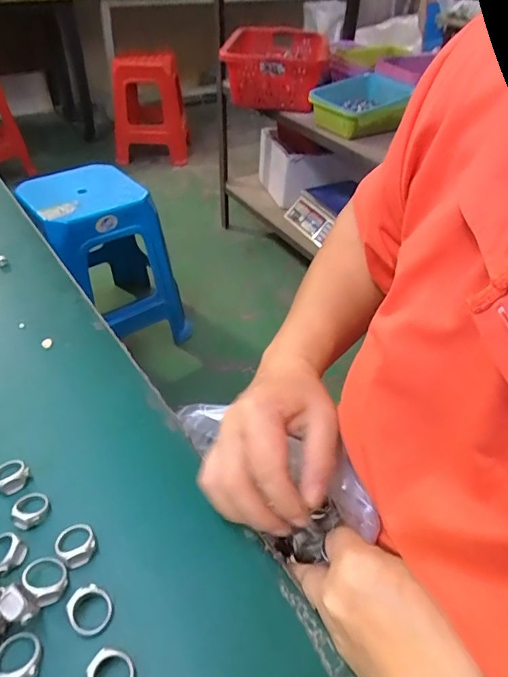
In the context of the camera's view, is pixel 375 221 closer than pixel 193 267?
Yes

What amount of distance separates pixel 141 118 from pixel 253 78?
1065 mm

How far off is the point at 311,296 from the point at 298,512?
6.99 inches

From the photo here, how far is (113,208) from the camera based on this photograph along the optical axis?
114.1 centimetres

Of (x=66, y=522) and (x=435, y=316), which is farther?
(x=66, y=522)

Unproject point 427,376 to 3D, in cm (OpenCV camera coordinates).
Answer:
(8.2, 1.8, 21.8)

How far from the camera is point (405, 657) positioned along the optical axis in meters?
0.212

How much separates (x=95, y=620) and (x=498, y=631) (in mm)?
207

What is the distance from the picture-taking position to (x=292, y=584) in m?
0.278

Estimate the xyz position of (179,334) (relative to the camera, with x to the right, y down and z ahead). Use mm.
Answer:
(-235, -14, 1456)

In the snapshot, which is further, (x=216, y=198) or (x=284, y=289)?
(x=216, y=198)

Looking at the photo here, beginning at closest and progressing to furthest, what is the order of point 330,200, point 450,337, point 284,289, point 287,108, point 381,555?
point 450,337 < point 381,555 < point 287,108 < point 330,200 < point 284,289

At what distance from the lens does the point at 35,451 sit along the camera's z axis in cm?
34.7

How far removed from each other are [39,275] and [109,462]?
0.922 feet

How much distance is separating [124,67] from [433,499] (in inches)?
81.70

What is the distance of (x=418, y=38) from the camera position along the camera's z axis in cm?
195.6

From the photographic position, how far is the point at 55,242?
1.074m

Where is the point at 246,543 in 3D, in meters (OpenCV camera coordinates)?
(-0.005, 0.133, 0.297)

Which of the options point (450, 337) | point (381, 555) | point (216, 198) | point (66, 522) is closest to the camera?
point (450, 337)

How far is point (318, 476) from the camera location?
0.280 metres

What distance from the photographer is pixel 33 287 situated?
0.504 meters

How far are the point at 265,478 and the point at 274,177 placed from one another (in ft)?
4.725

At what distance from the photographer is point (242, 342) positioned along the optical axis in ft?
5.617
